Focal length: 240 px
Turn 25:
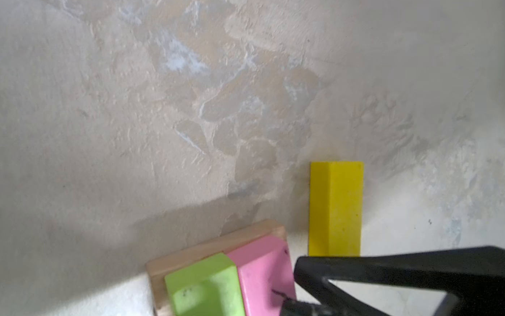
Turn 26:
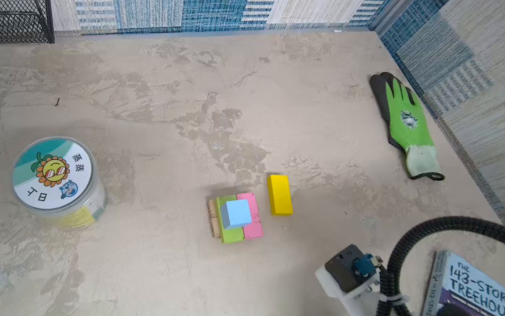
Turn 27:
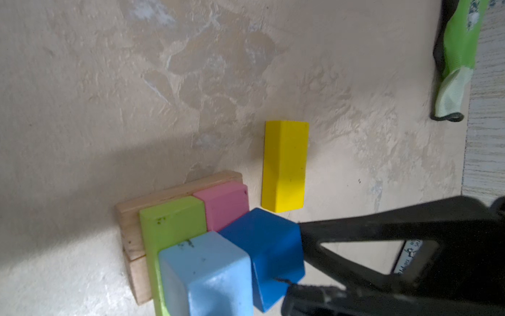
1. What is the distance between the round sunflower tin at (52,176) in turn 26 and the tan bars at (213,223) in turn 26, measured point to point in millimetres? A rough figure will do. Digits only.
204
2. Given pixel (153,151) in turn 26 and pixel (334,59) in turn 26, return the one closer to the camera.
pixel (153,151) in turn 26
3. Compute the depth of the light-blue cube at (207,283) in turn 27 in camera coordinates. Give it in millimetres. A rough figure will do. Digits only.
88
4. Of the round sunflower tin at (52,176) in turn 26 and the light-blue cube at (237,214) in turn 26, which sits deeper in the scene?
light-blue cube
